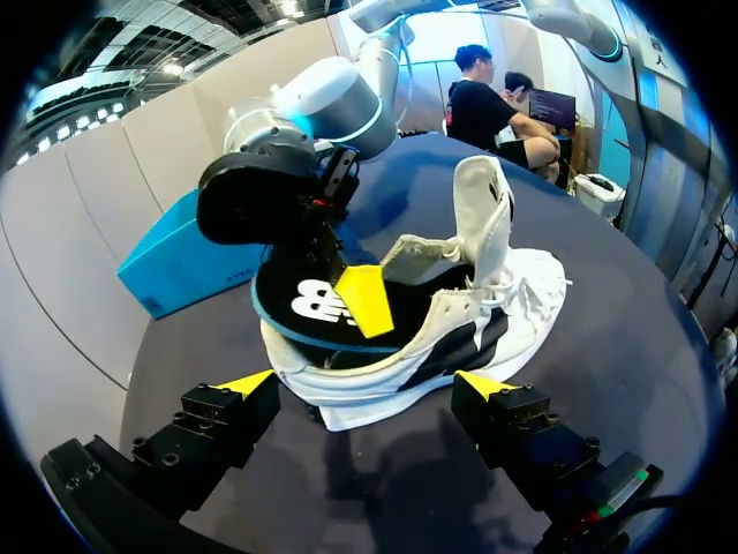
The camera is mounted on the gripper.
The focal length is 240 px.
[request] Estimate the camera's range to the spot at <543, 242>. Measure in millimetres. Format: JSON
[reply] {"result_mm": 296}
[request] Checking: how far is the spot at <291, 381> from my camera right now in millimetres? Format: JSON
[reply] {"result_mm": 145}
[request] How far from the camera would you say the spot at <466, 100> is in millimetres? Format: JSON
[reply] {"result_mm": 938}
